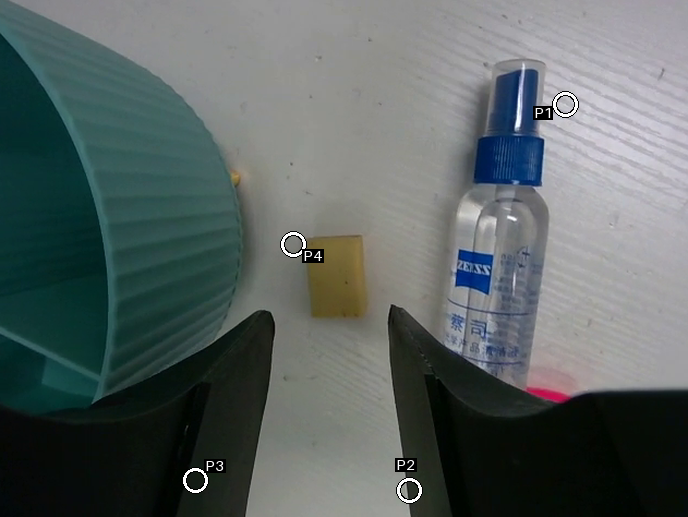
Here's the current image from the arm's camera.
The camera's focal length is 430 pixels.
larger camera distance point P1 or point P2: Point P1.
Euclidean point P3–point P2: 58 millimetres.
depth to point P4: 185 millimetres.
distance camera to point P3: 73 millimetres.
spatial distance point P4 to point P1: 118 millimetres.
